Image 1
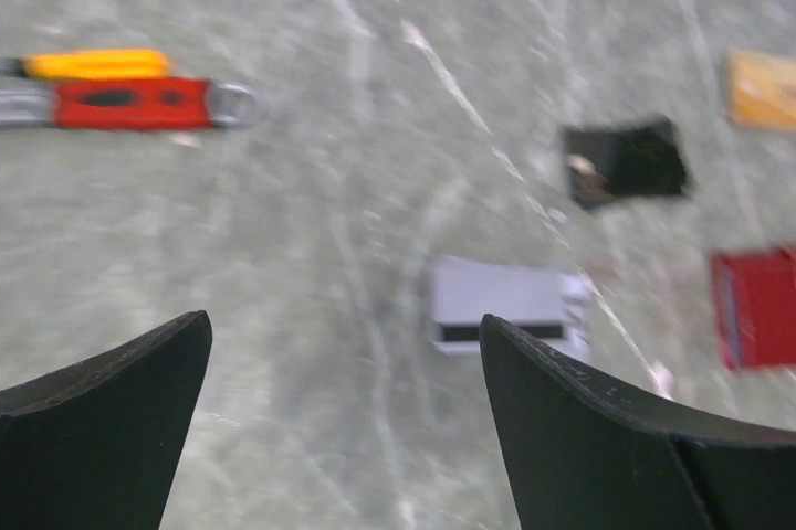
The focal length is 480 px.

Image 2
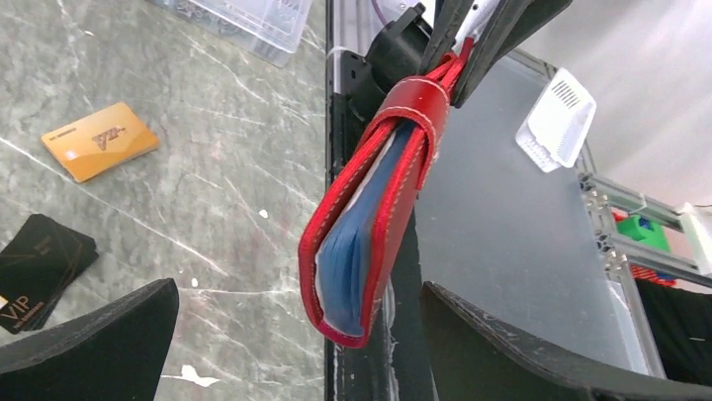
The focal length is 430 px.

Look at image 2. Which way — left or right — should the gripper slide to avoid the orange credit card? right
